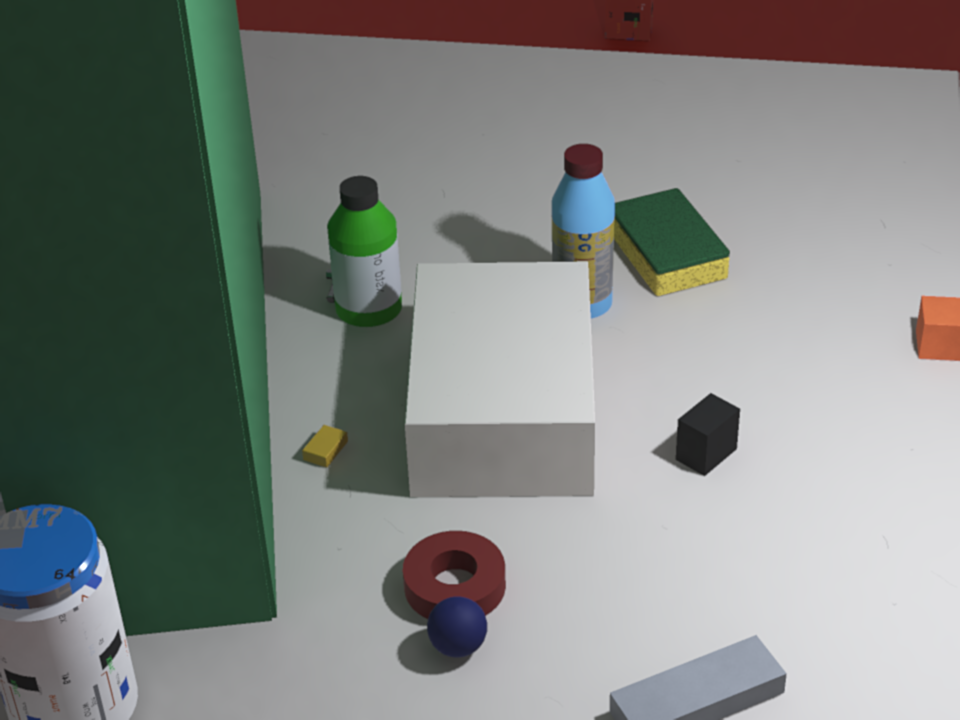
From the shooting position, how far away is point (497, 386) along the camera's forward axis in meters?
1.296

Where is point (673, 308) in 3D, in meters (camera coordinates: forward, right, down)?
(1.475, 0.158, -0.042)

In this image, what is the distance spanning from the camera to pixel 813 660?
1.186 metres

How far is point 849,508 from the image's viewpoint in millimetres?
1293

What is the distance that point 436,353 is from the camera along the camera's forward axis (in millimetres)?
1327

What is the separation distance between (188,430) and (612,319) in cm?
46.3

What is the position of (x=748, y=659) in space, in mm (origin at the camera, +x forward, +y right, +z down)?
(1164, 172, 192)

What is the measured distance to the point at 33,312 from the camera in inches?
40.98

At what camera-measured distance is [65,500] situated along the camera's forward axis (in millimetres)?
1136

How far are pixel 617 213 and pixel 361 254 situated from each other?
239mm

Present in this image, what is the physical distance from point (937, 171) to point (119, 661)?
874 millimetres

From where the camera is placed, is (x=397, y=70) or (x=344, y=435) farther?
(x=397, y=70)

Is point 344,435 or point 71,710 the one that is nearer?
point 71,710

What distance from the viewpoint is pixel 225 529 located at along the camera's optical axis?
116.8 cm

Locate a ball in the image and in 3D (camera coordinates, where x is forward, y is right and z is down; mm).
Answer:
(457,626), at (1172, -15, 172)

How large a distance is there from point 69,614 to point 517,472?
0.359 m

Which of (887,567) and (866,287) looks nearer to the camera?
(887,567)

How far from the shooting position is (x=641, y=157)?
1646 millimetres
